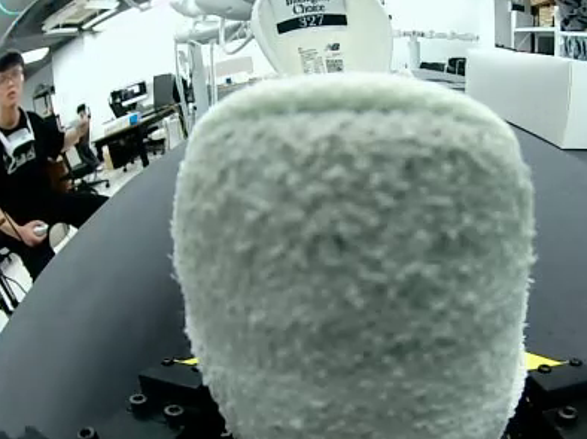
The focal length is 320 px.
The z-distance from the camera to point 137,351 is 15.8 cm.
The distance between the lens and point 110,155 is 413.9 cm.
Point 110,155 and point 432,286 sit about 509.7 cm from each other.
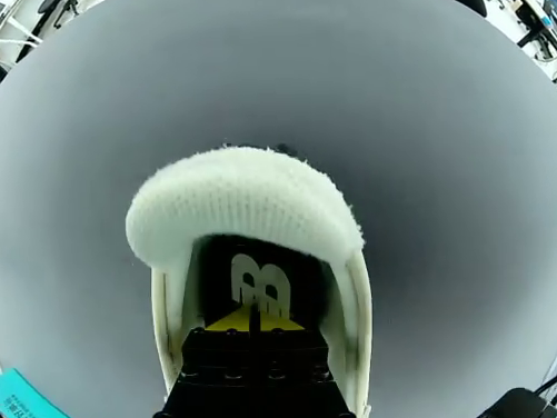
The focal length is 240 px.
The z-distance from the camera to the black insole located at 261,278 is 10.3 cm.
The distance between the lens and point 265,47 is 15.4 cm.
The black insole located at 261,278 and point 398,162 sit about 12.2 cm from each other.
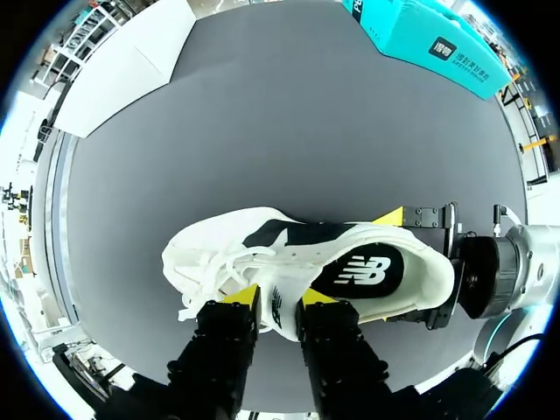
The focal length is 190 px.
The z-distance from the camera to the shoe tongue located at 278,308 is 9.8 cm.
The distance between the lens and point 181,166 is 23.3 cm.
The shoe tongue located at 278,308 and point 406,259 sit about 14.9 cm from each other.
